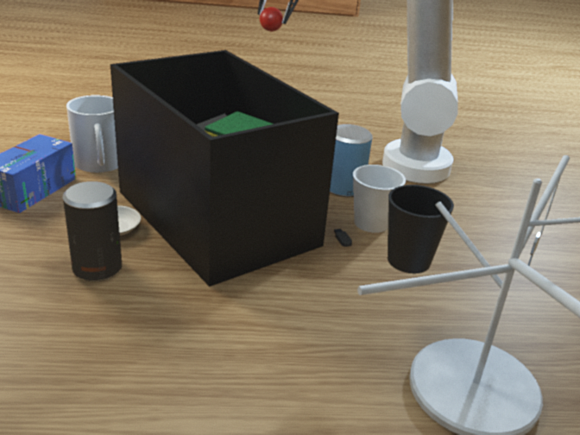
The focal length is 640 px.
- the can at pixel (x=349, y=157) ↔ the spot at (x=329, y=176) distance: 17 centimetres
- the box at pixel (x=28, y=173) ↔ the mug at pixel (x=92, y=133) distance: 14 centimetres
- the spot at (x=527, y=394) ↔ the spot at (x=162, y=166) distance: 56 centimetres
